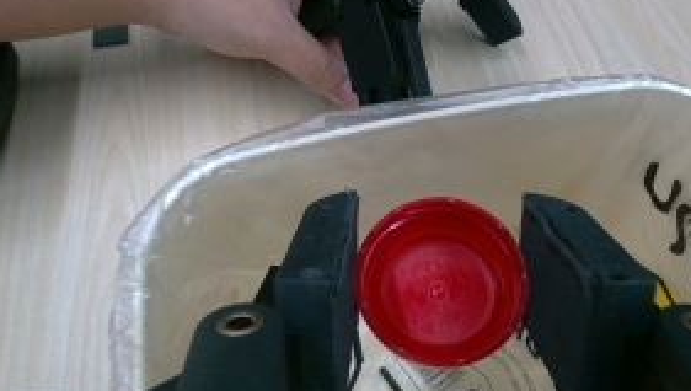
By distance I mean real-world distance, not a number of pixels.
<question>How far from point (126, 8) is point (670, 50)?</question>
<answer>Around 0.326 metres.</answer>
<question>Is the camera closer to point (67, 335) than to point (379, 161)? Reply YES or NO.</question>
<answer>NO</answer>
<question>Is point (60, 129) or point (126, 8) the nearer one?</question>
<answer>Point (126, 8) is nearer.</answer>
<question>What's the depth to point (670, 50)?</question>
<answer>Point (670, 50) sits about 0.334 metres away.</answer>
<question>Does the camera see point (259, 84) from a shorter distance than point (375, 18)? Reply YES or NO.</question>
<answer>NO</answer>
